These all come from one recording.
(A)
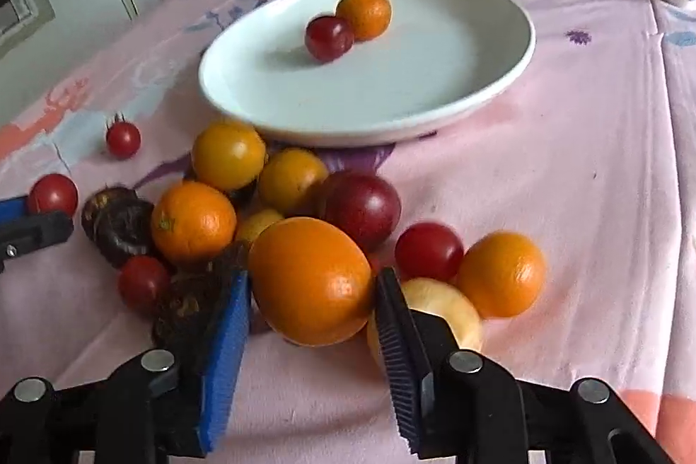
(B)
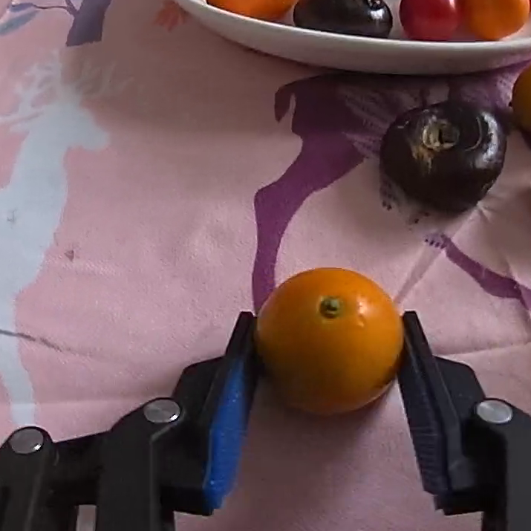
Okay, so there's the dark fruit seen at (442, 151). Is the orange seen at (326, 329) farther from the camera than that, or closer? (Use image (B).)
closer
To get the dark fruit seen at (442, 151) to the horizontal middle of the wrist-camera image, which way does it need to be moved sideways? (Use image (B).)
left
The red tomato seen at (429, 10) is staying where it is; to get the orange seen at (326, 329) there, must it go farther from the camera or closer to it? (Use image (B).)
farther
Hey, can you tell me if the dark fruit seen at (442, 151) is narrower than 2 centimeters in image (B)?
no
